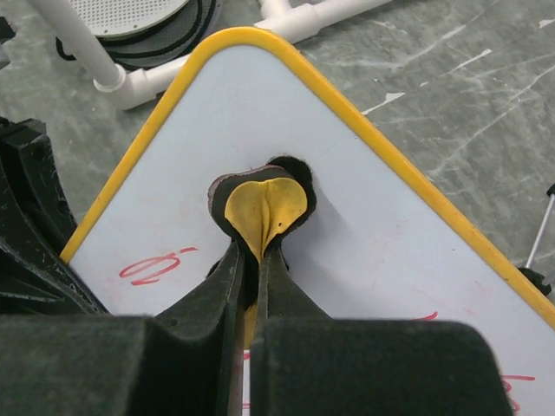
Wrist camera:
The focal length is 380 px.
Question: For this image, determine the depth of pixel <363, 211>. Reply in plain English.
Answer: That's 14.6cm.

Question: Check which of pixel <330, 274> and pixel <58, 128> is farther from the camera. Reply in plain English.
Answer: Pixel <58, 128>, I'd say.

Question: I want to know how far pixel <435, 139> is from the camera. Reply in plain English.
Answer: Looks like 39.2cm.

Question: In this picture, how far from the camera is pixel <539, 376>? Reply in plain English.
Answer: Depth: 15.0cm.

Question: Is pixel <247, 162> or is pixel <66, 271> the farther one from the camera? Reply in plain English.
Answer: Pixel <66, 271> is more distant.

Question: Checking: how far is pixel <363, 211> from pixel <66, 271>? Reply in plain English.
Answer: Roughly 15.6cm.

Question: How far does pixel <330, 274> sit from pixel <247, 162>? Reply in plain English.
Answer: I get 5.9cm.

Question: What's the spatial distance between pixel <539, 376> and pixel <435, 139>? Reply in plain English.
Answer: I'd say 28.5cm.

